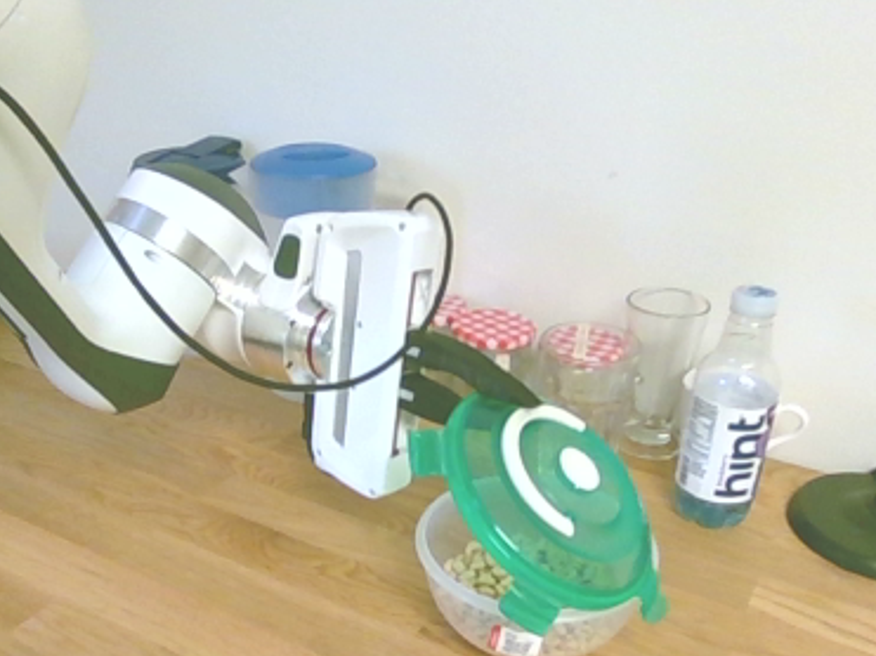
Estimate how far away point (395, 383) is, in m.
0.62
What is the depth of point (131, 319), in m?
0.60
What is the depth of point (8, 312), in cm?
54.1
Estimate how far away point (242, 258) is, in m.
0.65
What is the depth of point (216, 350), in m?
0.70
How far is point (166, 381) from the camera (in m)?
0.63
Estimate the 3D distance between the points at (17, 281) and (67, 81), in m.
0.11
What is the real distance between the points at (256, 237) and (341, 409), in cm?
13.9
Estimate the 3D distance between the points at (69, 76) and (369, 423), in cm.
28.8
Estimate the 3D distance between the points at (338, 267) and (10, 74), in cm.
25.0
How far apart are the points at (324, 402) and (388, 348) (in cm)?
7.7
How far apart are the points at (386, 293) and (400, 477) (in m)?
0.14
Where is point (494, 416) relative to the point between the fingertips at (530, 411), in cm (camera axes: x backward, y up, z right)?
-0.5, -0.3, -2.1
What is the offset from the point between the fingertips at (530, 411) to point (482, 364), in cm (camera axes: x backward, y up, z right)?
-1.7, 3.1, -2.8
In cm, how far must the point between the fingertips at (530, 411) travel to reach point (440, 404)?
6.3
